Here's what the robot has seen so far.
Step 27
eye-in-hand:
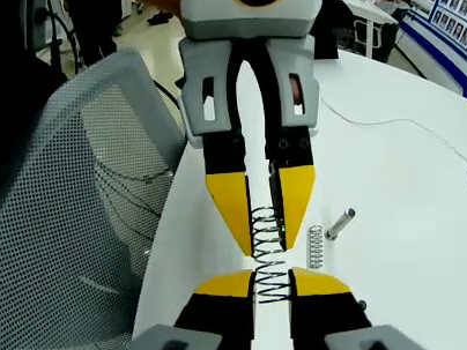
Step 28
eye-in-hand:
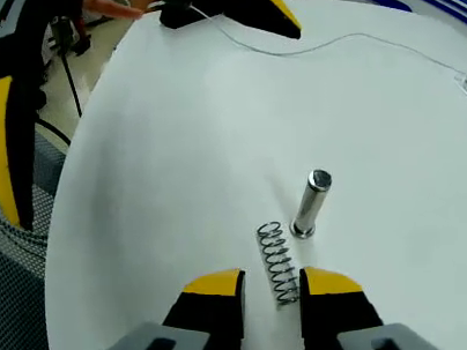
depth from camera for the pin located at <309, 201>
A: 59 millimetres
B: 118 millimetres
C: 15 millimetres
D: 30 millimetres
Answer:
B
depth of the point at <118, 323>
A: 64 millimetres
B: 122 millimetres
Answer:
B
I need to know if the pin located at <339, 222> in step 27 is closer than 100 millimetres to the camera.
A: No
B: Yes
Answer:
A
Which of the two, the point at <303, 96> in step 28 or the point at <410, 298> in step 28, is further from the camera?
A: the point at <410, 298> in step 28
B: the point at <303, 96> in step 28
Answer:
B
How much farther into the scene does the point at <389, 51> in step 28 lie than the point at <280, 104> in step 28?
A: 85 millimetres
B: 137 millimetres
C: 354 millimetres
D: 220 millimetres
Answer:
A
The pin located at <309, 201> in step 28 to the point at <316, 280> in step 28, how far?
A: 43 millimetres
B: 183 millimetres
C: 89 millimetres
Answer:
A
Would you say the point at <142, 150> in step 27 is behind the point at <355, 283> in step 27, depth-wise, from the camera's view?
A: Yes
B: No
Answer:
A
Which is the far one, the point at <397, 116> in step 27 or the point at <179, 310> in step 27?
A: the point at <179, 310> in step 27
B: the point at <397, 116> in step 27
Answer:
B
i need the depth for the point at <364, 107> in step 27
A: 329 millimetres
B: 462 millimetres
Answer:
B
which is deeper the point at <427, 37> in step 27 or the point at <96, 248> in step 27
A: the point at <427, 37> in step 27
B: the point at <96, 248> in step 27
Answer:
A
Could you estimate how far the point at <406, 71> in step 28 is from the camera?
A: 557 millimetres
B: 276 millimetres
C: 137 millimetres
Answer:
B
